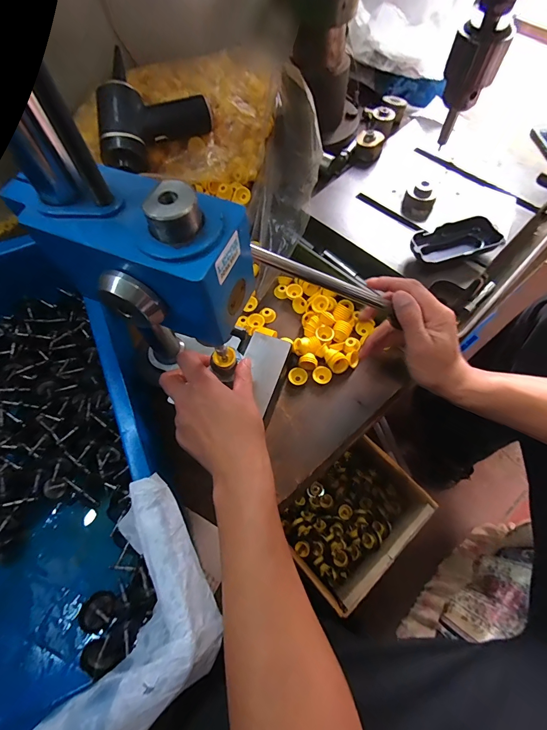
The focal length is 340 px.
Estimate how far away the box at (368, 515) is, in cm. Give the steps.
Edges: (406, 473), (306, 577)
Actual span ≈ 25.9 cm
Apparent span = sqrt((406 - 306)^2 + (577 - 473)^2) = 144 px
Distance = focal length * actual span / apparent span = 340 * 25.9 / 144 = 61.2 cm
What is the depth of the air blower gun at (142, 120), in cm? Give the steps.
Edges: (118, 46), (119, 169)
Actual span ≈ 16.6 cm
Apparent span = sqrt((119 - 118)^2 + (169 - 46)^2) = 123 px
Distance = focal length * actual span / apparent span = 340 * 16.6 / 123 = 45.9 cm
